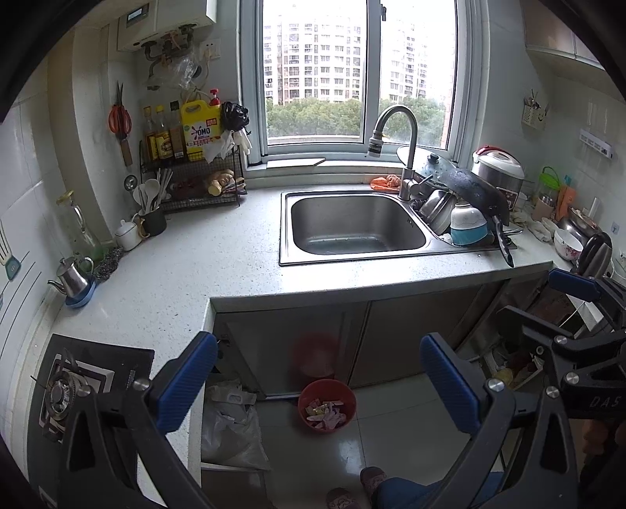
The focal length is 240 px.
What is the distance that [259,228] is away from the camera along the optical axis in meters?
0.637

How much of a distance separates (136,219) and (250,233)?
0.376 meters

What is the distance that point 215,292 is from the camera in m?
0.453

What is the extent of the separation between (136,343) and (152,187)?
0.487m

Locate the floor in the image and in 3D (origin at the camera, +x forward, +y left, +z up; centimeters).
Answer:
[391, 431], at (79.8, -32.4, -72.8)

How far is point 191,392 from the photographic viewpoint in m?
0.084

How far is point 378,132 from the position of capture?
1.827 ft

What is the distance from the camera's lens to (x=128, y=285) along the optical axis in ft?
1.499

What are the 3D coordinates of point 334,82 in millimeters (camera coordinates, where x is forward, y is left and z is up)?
(722, -71, 677)

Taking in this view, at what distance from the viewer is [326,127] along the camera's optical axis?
846 millimetres

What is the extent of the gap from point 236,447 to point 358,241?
0.900 m

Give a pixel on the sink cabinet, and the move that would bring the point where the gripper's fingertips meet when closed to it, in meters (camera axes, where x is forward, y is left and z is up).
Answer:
(410, 336), offset (0.554, -0.298, -0.203)

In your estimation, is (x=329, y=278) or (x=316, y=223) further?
(x=316, y=223)

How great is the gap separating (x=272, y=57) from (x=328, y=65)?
0.694 ft

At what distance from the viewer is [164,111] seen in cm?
55.2

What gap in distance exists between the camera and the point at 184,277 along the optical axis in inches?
19.15

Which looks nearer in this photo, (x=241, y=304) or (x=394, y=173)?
(x=241, y=304)

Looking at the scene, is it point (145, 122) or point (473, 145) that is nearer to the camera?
point (145, 122)

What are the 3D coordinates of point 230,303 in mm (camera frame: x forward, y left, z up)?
(457, 172, -86)
